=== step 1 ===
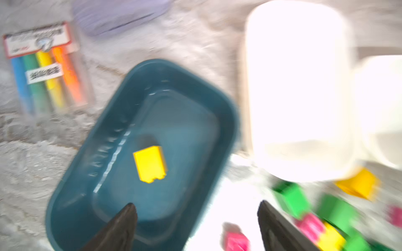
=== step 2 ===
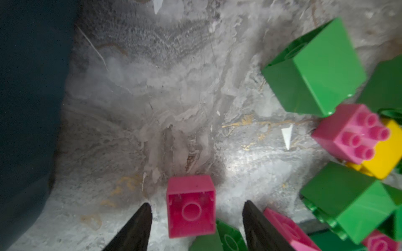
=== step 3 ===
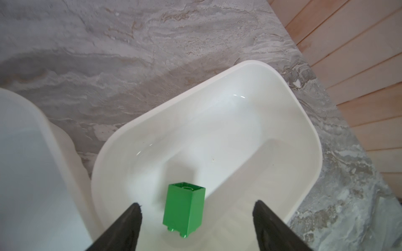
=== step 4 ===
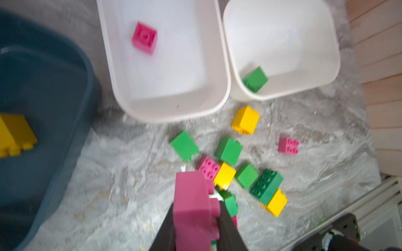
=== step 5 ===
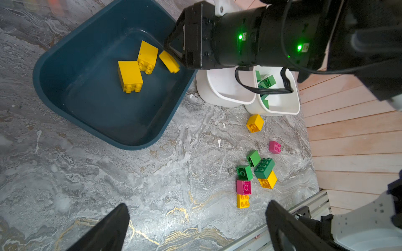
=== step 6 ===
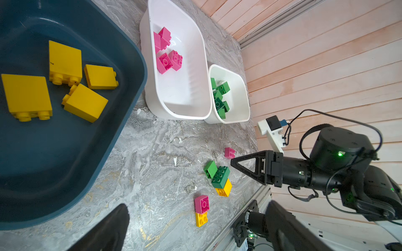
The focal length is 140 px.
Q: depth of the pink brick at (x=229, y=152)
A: 48.1 centimeters
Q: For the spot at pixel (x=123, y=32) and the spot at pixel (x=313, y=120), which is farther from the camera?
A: the spot at pixel (x=313, y=120)
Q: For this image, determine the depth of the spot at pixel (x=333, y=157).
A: 24.0 centimeters
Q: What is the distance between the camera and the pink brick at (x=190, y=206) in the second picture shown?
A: 9.7 centimeters
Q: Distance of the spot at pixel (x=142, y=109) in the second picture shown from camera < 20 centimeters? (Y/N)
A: Y
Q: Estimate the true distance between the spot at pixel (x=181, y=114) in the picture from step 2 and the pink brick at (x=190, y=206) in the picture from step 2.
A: 6.1 centimeters
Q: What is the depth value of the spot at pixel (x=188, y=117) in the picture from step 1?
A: 23.9 centimeters
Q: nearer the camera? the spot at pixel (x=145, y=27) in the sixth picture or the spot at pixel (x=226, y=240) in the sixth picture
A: the spot at pixel (x=145, y=27) in the sixth picture
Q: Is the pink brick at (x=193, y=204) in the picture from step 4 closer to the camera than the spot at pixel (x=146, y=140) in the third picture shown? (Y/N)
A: Y
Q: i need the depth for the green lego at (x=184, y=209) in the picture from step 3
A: 14.3 centimeters
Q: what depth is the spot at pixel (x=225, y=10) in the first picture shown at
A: 27.4 centimeters
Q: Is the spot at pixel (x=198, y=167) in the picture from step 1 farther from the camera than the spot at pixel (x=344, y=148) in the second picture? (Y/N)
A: Y
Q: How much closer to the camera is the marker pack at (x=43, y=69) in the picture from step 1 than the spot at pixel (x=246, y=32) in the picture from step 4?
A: 8.0 centimeters
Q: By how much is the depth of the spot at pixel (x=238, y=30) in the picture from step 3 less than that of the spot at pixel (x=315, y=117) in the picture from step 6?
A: 35.2 centimeters
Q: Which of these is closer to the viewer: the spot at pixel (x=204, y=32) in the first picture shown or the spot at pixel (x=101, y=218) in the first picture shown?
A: the spot at pixel (x=101, y=218) in the first picture shown
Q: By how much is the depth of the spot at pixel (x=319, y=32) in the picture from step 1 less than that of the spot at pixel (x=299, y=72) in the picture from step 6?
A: 41.9 centimeters
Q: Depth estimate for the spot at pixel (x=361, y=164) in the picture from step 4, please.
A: 38.7 centimeters
